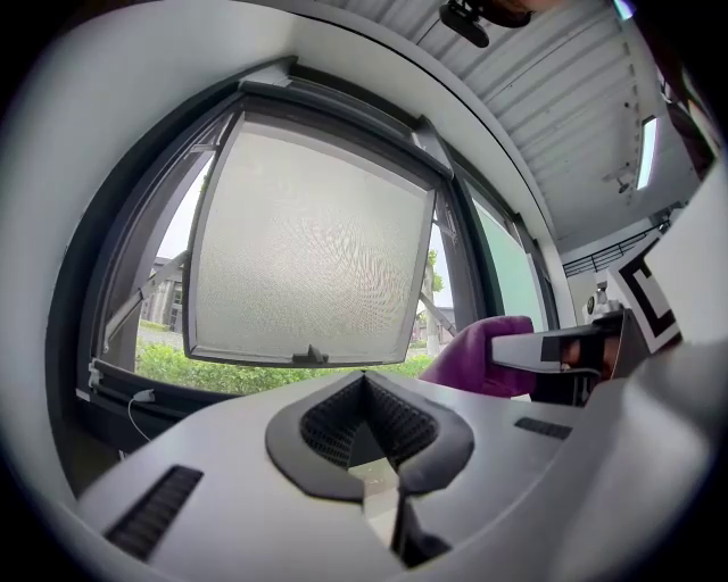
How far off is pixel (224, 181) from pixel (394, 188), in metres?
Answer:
Close to 0.58 metres.
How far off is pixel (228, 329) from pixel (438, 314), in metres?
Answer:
Close to 0.68 metres.
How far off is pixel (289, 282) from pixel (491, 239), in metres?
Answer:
Close to 1.13 metres.
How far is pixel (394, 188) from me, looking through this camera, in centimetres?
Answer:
Approximately 61 centimetres.
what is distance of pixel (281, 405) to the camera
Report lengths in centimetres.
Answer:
The camera is 6 centimetres from pixel (281, 405).
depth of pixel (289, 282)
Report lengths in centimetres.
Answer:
Maybe 48 centimetres.
